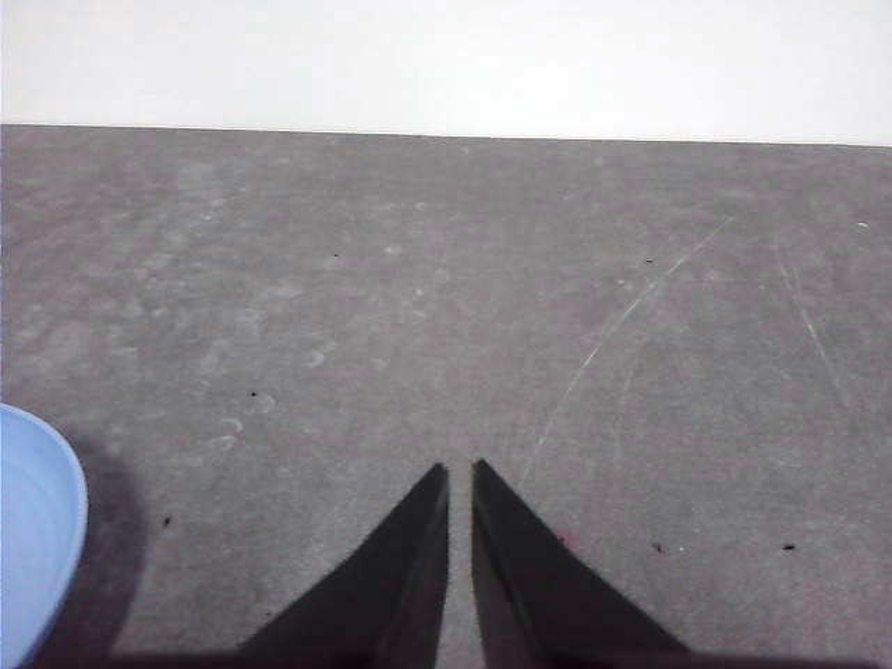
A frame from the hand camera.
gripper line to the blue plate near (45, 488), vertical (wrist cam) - 8cm down.
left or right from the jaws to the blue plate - Left.
